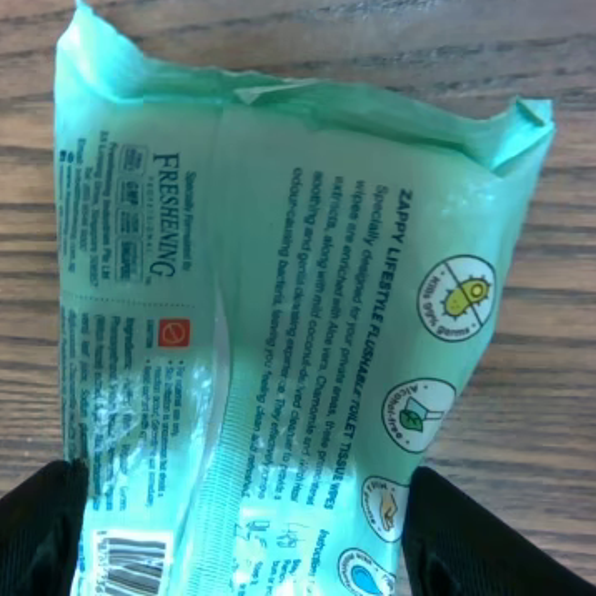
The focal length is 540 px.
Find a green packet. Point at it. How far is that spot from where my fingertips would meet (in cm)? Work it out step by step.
Where the fingertips would meet: at (244, 492), depth ≈ 9.5 cm
Green packet: at (292, 212), depth ≈ 8.2 cm
Ahead = object depth - fingertip depth = 8.2 - 9.5 = -1.3 cm
Right of the fingertips ≈ 0.7 cm
Down from the fingertips ≈ -4.7 cm
Total distance = √(ahead² + right² + down²) = √((-1.3)² + 0.7² + (-4.7)²) = 4.9 cm
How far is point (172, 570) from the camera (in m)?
0.10
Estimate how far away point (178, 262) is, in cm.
8.5
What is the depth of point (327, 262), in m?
0.08
